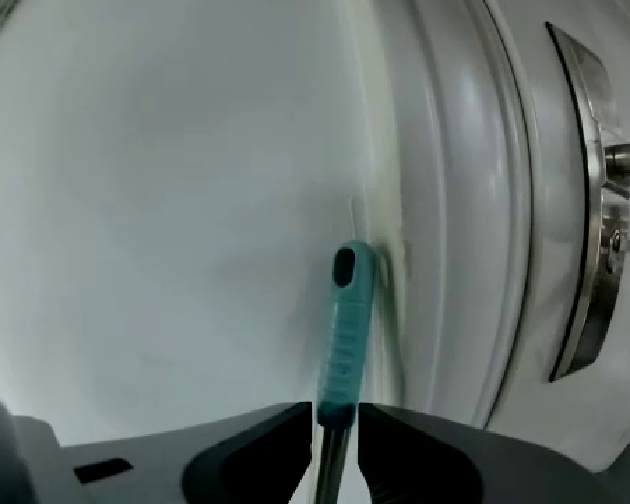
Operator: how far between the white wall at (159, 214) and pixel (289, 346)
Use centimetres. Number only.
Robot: 11.7
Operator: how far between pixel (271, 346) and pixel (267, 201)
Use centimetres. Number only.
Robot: 8.6
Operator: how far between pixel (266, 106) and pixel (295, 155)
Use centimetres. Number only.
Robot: 3.4
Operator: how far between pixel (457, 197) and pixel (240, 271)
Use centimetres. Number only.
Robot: 12.1
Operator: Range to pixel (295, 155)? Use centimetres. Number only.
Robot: 11.1
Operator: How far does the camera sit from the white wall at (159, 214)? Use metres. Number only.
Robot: 0.120
